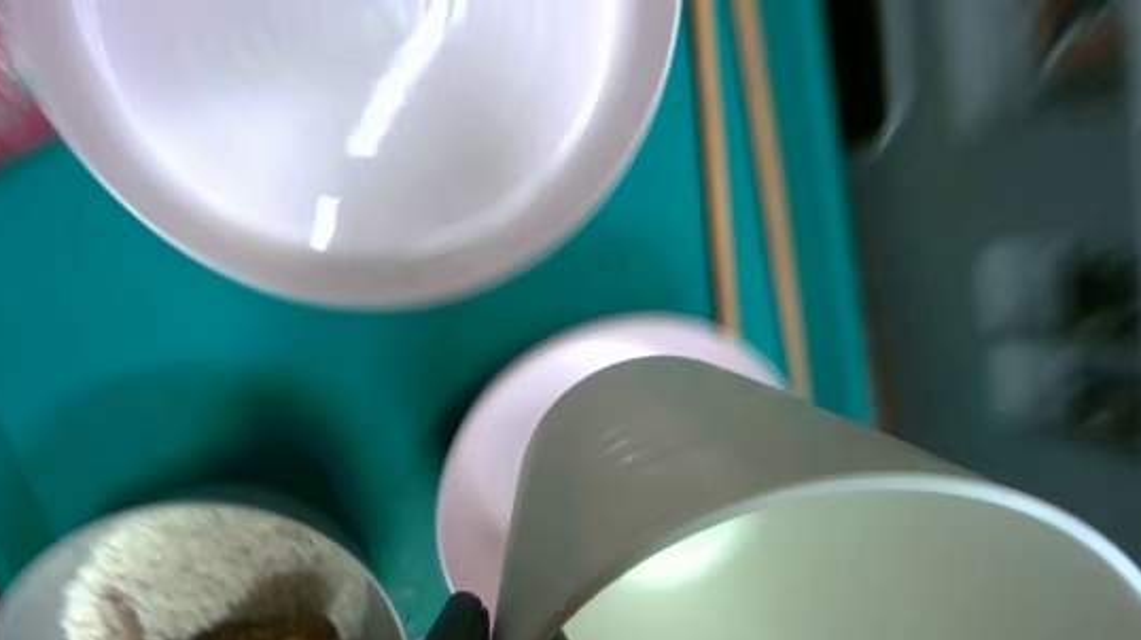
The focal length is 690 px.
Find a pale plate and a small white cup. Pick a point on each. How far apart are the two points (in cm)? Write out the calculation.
Pale plate: at (348, 128), depth ≈ 21.2 cm
Small white cup: at (815, 554), depth ≈ 12.4 cm
Difference across the image ≈ 15.0 cm
Depth difference = 21.2 - 12.4 = 8.8 cm
Straight-line distance = √(difference across the image² + depth difference²) = √(15.0² + 8.8²) = 17.4 cm
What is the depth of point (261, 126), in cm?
20.7
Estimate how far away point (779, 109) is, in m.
0.23
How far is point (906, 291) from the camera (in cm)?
24.8
